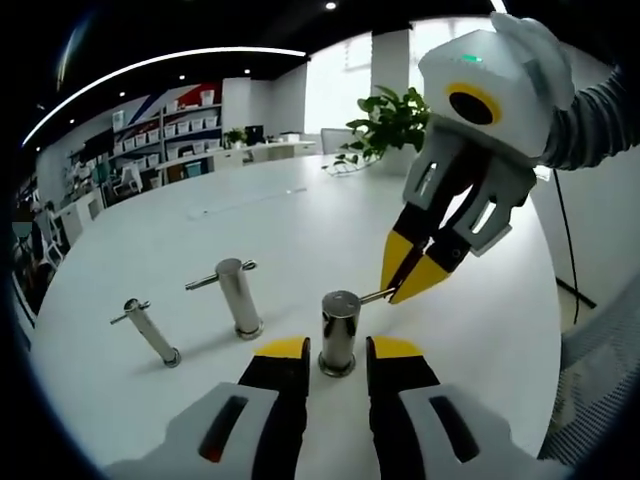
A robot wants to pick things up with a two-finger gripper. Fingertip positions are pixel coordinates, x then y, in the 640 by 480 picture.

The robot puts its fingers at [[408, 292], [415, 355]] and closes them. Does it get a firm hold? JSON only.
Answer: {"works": false, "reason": "misses"}

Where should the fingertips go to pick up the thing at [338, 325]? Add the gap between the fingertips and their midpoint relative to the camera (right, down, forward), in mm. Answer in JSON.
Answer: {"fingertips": [[289, 333], [387, 338]], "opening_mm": 59, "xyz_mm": [3, 54, 117]}

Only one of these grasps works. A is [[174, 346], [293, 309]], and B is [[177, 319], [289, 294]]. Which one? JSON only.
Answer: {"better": "B", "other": "slips"}

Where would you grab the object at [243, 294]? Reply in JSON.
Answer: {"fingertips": [[218, 293], [258, 309]]}

